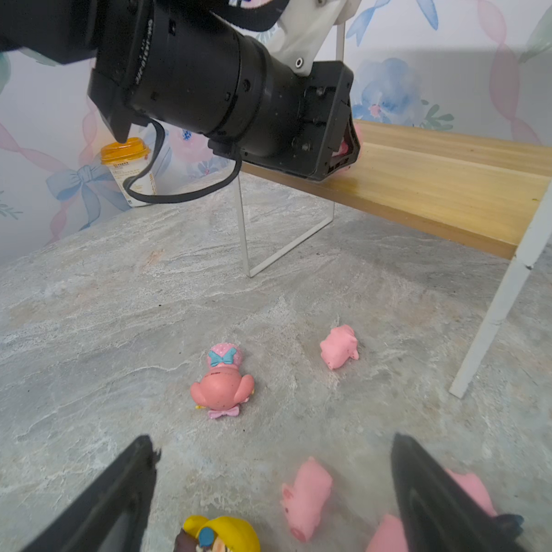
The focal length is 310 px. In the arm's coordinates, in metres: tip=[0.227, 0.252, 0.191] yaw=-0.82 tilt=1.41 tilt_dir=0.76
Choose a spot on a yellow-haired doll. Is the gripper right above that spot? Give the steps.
Yellow-haired doll: at (223, 533)
Where the gripper would land: below the picture
Error right in the picture ~ -0.045 m
Error up in the picture ~ 0.025 m
Picture right, in the arm's axes = (cos(yaw), sin(yaw)) = (cos(-0.82), sin(-0.82)) = (0.682, -0.731)
Picture up, in the arm's axes = (-sin(yaw), cos(yaw)) = (0.731, 0.682)
Move = error right * picture right + error up * picture up = -0.045 * (0.682, -0.731) + 0.025 * (0.731, 0.682) = (-0.012, 0.050) m
Target = tip + move = (0.227, 0.252) + (-0.012, 0.050) = (0.215, 0.302) m
Length of the move = sqrt((-0.012)**2 + 0.050**2) = 0.051 m
Lined up (within 0.02 m)? 0.051 >= 0.02, so no
